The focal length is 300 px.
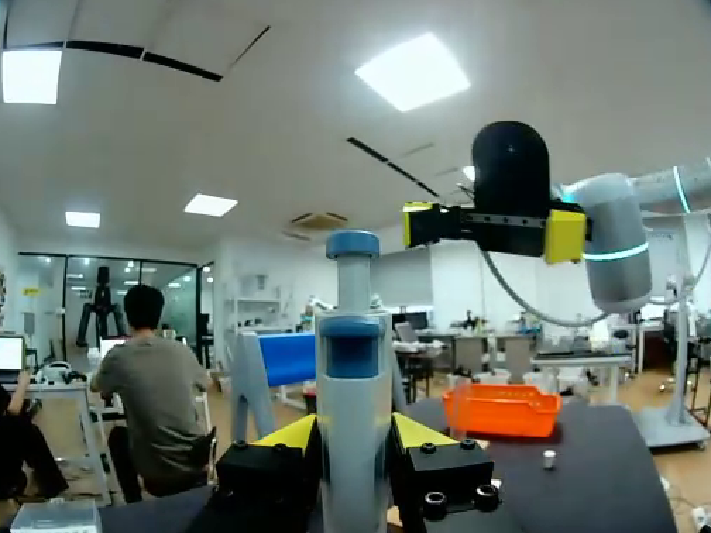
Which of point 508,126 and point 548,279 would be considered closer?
point 508,126

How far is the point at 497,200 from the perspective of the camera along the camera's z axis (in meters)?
0.22

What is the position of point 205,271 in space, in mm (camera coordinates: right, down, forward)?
(-3048, 30, 5576)

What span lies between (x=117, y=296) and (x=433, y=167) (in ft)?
17.88

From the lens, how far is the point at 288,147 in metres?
2.61

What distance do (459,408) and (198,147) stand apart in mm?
2835

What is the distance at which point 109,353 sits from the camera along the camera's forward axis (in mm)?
886

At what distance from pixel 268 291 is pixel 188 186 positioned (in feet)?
8.28

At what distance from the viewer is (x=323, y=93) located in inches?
76.63

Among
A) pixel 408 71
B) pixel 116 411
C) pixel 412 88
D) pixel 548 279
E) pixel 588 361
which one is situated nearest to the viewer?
pixel 116 411

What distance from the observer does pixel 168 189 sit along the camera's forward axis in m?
2.98

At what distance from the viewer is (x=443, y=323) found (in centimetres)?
558.4

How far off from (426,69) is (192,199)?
120.42 inches

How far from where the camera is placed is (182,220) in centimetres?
393.8

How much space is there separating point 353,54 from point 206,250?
4.88m

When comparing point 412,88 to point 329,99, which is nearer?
point 412,88

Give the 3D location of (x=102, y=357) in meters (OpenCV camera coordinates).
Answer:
(-1.518, 0.480, 1.252)

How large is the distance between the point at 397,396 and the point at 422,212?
0.40 m

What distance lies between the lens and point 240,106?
194.7 cm

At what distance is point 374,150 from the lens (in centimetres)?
276.6

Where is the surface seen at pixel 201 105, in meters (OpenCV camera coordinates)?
(-1.149, -1.274, 1.826)

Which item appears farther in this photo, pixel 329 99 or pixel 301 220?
pixel 301 220

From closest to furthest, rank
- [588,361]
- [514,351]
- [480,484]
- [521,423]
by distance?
[480,484], [521,423], [588,361], [514,351]
